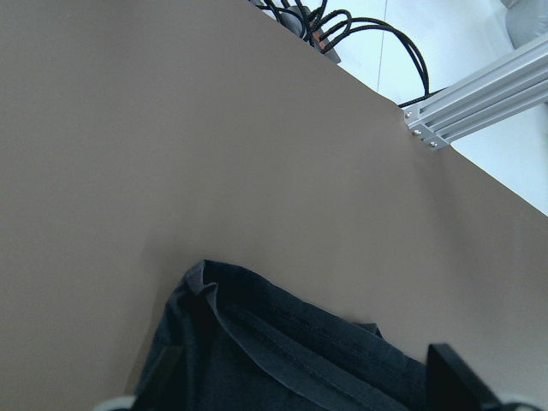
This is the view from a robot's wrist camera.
**Question:** Estimate the camera's range to the spot at column 112, row 282.
A: 21.6 in B: 10.8 in
**Answer:** B

**Question:** Estimate the camera's range to the spot at column 117, row 388.
A: 20.9 in B: 30.2 in C: 10.0 in D: 14.4 in
**Answer:** C

**Question:** Estimate the camera's range to the spot at column 471, row 42.
A: 63.9 in B: 36.0 in
**Answer:** B

